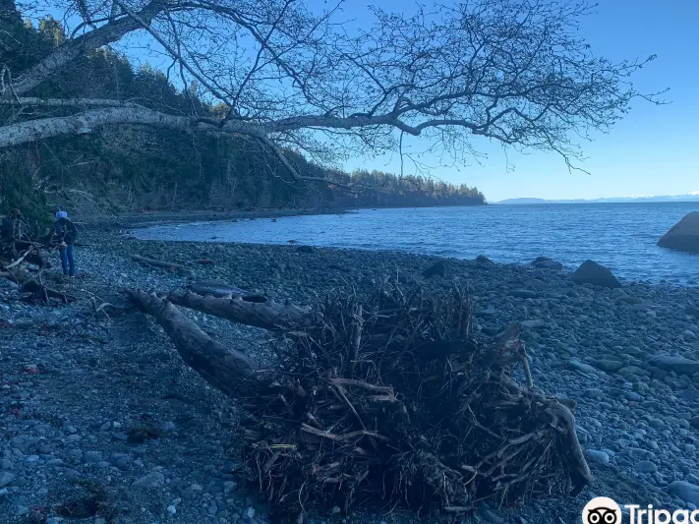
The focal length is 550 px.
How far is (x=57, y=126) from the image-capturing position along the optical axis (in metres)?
5.06

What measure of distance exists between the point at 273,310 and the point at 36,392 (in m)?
2.54

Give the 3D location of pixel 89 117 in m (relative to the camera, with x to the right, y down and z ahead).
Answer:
(-2.40, -1.34, 5.18)

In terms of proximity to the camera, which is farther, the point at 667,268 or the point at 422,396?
the point at 667,268

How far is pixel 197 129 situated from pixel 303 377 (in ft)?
9.61

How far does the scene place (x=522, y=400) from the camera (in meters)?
4.33

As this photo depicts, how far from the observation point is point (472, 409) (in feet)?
14.0

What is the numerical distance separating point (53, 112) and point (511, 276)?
1482 cm

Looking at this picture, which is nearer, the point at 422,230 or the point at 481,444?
the point at 481,444

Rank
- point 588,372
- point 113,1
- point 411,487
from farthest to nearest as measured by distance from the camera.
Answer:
point 588,372
point 113,1
point 411,487

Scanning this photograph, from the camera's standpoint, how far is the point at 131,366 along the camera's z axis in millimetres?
6630

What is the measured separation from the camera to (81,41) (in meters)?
5.29

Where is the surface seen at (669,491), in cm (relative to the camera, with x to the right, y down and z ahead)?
(282, 202, 481)

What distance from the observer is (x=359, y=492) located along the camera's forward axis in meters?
4.02

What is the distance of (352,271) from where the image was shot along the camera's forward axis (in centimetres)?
1756

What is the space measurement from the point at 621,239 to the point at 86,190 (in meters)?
33.7

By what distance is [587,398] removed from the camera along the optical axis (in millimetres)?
7184

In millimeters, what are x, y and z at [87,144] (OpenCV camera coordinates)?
(-4939, -2230, 10587)

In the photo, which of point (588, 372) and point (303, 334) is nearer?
point (303, 334)

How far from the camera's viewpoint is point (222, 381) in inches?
217

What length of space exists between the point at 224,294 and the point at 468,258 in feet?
56.9

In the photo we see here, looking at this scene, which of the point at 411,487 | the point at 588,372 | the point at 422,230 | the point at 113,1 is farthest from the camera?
the point at 422,230

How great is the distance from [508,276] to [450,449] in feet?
48.2
